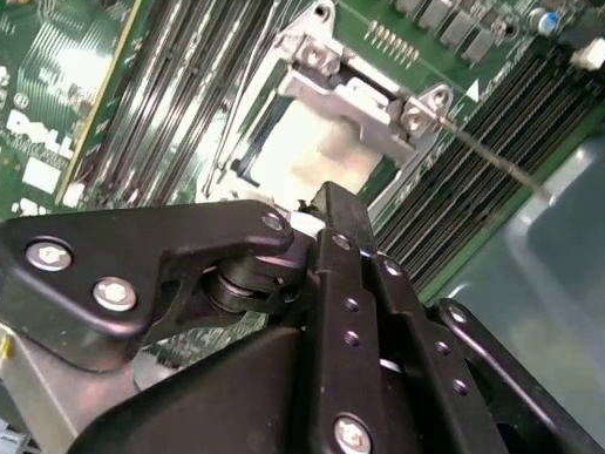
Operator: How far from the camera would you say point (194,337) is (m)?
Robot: 0.245m.
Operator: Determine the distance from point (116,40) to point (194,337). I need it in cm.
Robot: 14.7cm.
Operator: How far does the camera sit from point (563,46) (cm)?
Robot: 15.9cm.
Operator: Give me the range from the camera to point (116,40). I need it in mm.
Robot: 171mm.
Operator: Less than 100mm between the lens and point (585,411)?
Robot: No.
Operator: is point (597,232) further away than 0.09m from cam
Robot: Yes.
